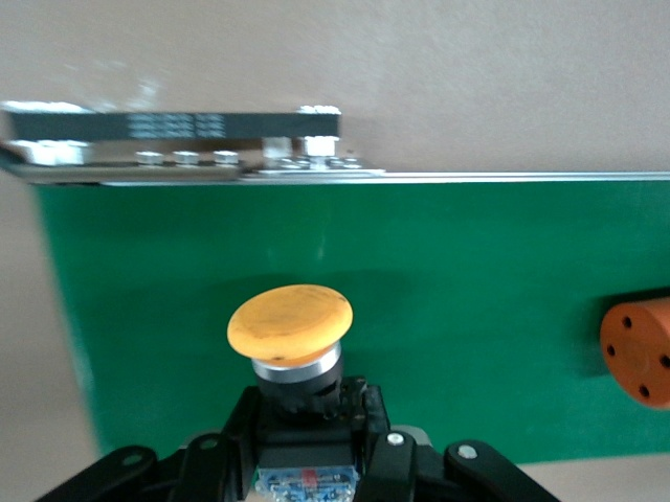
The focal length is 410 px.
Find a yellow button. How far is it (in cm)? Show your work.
Location: (287, 324)
Edge pixels: (229, 334), (352, 317)
Span in pixels = sqrt((352 - 229)^2 + (334 - 317)^2) = 124 px
Real span ≈ 4.1 cm
Distance from the camera = focal length * real span / span in pixels = 410 * 4.1 / 124 = 13.6 cm
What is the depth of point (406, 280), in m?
0.17
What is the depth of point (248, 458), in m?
0.13
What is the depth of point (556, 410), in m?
0.20
